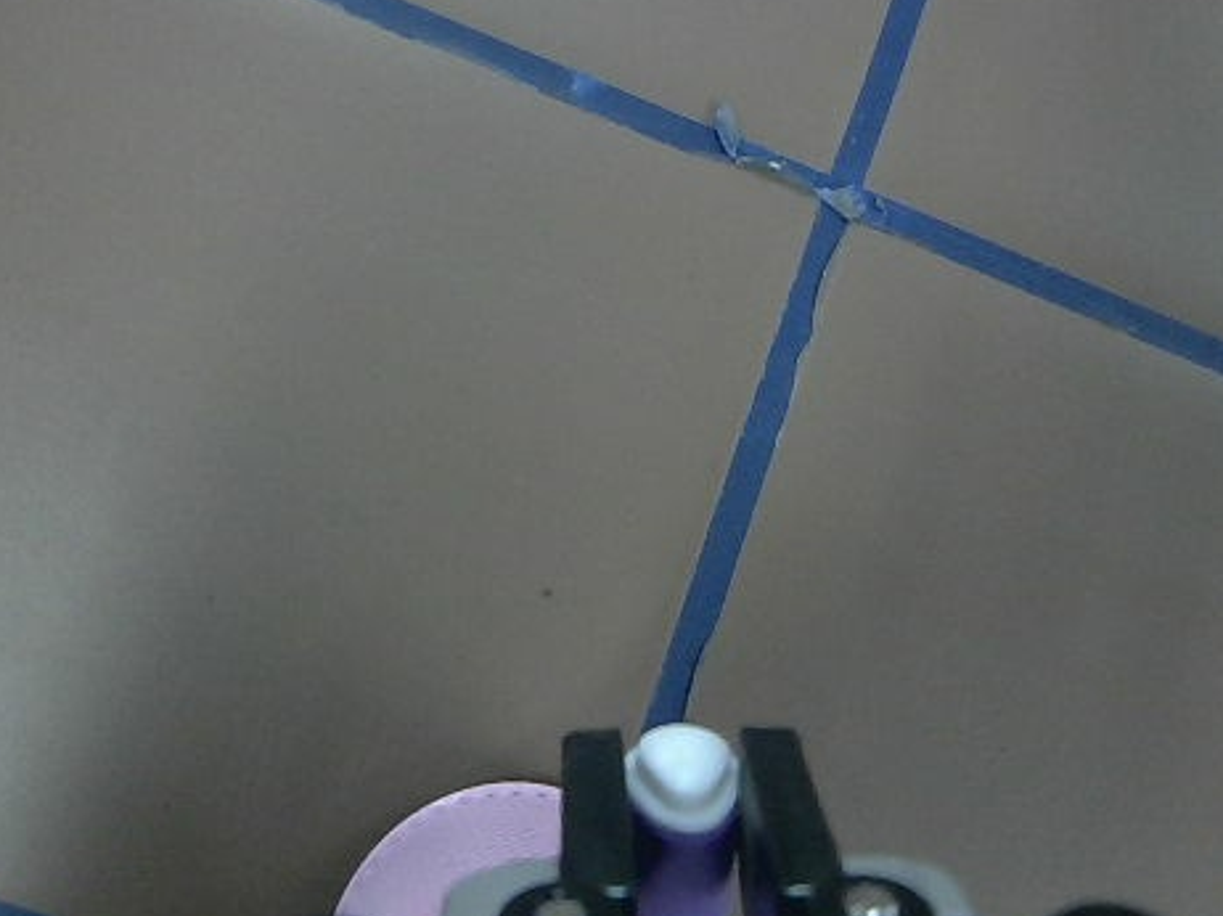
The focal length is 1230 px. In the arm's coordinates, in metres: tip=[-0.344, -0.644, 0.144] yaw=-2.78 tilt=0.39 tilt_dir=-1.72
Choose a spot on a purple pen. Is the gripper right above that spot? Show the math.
Purple pen: at (681, 893)
Spot straight below the gripper: (679, 807)
Gap right in the picture: about -0.002 m
Gap up in the picture: about -0.010 m
Picture right, in the arm's axes = (cos(yaw), sin(yaw)) = (cos(-2.78), sin(-2.78)) = (-0.935, -0.354)
Picture up, in the arm's axes = (-sin(yaw), cos(yaw)) = (0.354, -0.935)
Move = gap right * picture right + gap up * picture up = -0.002 * (-0.935, -0.354) + (-0.010) * (0.354, -0.935) = (-0.002, 0.010) m
Goal = tip + move = (-0.344, -0.644) + (-0.002, 0.010) = (-0.346, -0.634) m
Length of the move = sqrt((-0.002)^2 + 0.010^2) = 0.010 m
Lined up (within 0.02 m)? 0.010 < 0.02, so yes
